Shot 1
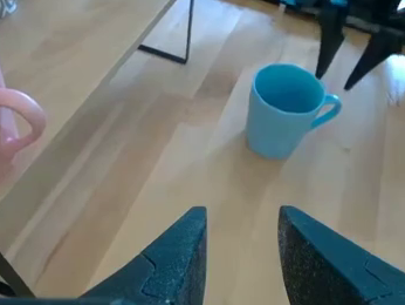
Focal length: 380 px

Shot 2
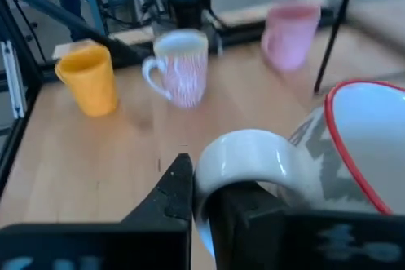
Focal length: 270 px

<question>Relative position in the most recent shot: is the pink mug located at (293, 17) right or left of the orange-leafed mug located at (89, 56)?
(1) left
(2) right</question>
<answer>(2) right</answer>
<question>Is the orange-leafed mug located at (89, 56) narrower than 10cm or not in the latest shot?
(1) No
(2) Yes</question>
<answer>(2) Yes</answer>
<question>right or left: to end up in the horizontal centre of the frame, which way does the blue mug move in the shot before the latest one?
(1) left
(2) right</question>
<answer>(1) left</answer>
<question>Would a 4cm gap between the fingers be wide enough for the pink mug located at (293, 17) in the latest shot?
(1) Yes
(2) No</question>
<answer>(2) No</answer>
